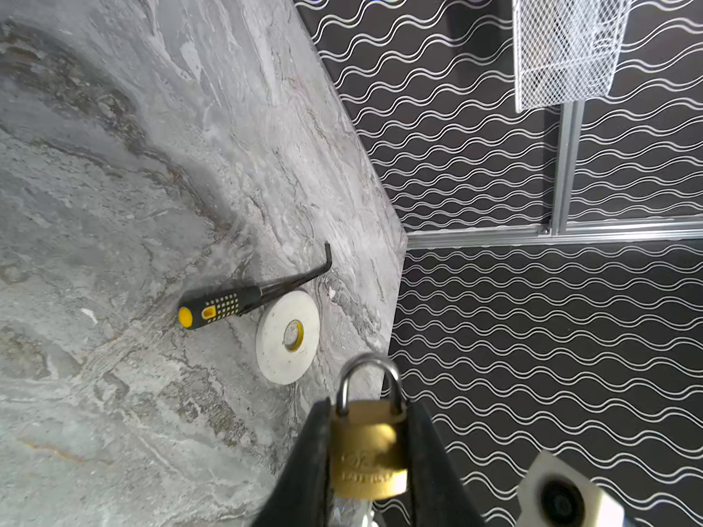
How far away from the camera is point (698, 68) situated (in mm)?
390

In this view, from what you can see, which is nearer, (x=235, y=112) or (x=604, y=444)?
(x=235, y=112)

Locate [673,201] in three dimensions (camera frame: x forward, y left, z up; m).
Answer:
(0.573, -0.683, 0.122)

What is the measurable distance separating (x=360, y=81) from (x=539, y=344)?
0.641 meters

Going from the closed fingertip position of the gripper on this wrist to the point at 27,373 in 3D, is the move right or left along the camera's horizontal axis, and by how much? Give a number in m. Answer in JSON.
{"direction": "left", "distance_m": 0.223}

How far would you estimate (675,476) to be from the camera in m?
0.444

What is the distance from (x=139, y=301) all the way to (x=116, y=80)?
0.577 ft

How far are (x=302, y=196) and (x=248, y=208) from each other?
0.355 ft

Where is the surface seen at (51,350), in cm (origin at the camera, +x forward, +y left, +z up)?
(22.8, 21.1, -5.7)

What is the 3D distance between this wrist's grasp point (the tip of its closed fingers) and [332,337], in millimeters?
442

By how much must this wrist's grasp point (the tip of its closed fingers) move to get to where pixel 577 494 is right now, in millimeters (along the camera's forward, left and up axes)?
(36, -97, -52)

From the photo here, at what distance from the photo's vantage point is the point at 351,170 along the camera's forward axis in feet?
1.952

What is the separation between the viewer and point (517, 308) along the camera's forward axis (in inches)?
27.21

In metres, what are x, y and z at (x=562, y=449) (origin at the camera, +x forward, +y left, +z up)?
(0.529, -0.384, -0.315)

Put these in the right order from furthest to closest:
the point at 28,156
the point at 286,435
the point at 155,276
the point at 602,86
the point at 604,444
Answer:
the point at 604,444 > the point at 286,435 > the point at 602,86 > the point at 155,276 > the point at 28,156

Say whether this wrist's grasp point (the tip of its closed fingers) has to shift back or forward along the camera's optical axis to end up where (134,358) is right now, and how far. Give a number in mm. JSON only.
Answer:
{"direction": "forward", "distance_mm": 175}

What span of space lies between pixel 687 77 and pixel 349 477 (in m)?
0.686

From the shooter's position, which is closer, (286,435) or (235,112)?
(235,112)

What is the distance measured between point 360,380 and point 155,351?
0.415 m

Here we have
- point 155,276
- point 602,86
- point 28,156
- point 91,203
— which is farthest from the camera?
point 602,86

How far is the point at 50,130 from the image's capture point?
0.222 m

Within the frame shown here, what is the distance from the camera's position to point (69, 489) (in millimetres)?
239

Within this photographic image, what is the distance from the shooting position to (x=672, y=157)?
1.647ft

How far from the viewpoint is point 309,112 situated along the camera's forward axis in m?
0.475

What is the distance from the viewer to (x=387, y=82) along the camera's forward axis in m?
0.550

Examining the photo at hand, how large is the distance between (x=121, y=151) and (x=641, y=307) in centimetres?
86.6

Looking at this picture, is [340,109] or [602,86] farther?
[340,109]
